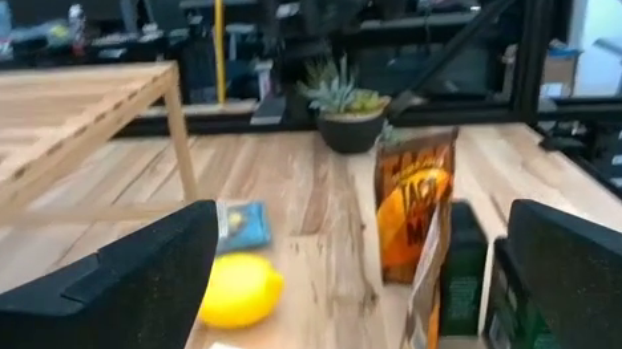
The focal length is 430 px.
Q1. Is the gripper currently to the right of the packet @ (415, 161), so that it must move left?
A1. no

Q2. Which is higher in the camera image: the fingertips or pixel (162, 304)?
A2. the fingertips

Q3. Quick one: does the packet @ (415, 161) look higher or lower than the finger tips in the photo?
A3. higher

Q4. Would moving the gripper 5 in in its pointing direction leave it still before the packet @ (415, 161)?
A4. yes

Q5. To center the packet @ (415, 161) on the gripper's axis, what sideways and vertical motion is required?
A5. 2.8 in to the right, 2.9 in down

